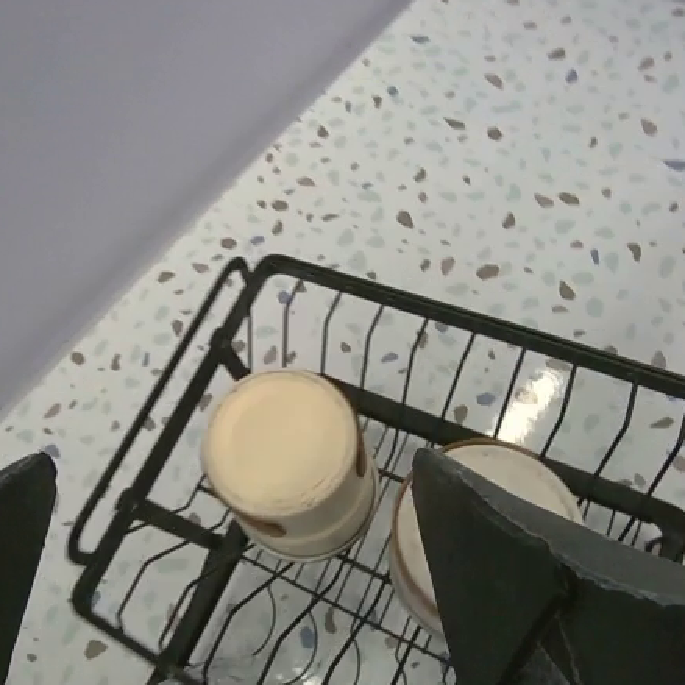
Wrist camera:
The estimated width of the tan cup near (x=286, y=462) is 6.2 centimetres.
Comparing how far the tan cup near (x=286, y=462) and the dish rack near (x=433, y=373) are from the camera, the farther is the dish rack.
